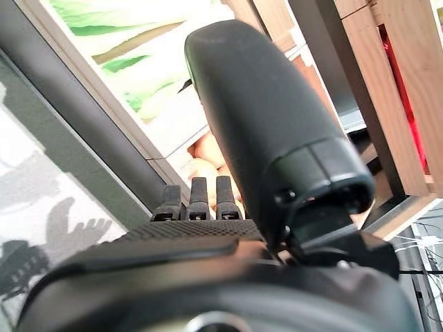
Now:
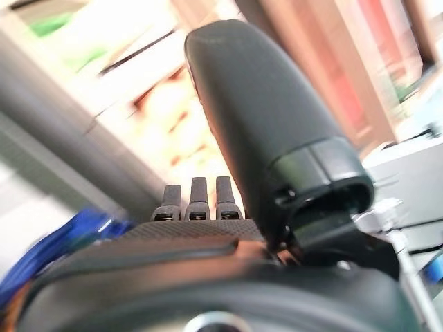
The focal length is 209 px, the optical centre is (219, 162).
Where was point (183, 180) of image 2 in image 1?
hidden
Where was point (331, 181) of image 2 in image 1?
on the gripper
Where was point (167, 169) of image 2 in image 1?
hidden
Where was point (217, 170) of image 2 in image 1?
hidden
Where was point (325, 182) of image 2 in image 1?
on the gripper
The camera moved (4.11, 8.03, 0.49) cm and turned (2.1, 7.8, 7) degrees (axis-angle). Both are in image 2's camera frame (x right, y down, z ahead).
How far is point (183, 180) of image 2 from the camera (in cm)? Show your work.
Match in image 1: hidden, so can't triangulate
Estimated depth ≈ 35.1 cm
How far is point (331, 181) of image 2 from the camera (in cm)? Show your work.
Match in image 1: it moves with the camera, so can't triangulate
Estimated depth ≈ 5.0 cm
